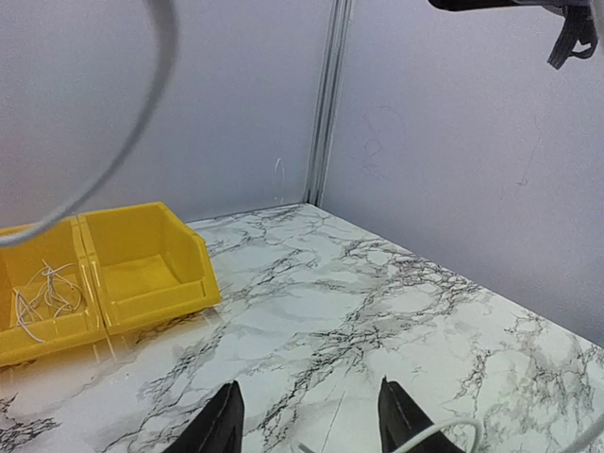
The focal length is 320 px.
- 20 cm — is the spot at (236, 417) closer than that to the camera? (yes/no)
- yes
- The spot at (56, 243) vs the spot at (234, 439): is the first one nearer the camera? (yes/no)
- no
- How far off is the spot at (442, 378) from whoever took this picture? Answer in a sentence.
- The spot at (442, 378) is at a depth of 27.5 cm.
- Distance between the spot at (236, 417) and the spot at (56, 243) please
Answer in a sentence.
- The spot at (236, 417) and the spot at (56, 243) sit about 36.5 cm from each other.
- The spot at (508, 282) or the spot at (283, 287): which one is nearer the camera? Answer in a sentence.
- Depth-wise, of the spot at (508, 282) and the spot at (283, 287), the nearer is the spot at (283, 287).
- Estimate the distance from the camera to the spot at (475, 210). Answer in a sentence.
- In this image, the depth of the spot at (475, 210) is roughly 50.6 cm.
